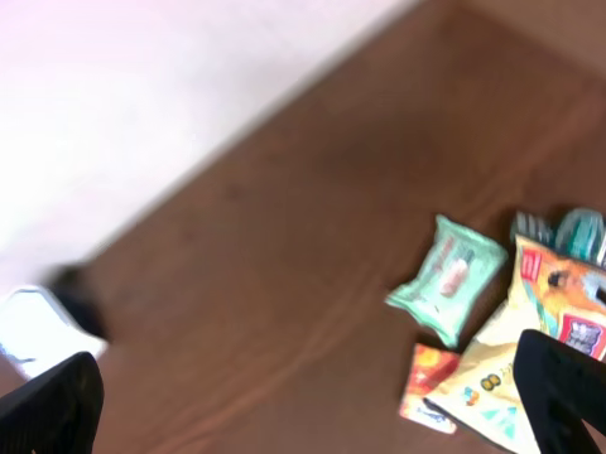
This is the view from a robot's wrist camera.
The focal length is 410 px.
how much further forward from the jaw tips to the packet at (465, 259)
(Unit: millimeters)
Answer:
320 mm.
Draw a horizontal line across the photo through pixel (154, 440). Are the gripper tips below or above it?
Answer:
Above.
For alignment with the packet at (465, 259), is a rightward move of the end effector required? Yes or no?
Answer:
Yes.
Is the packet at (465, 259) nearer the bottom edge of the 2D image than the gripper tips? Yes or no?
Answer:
No.
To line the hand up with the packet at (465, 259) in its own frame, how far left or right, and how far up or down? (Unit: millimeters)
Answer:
184 mm to the right, then 147 mm down.
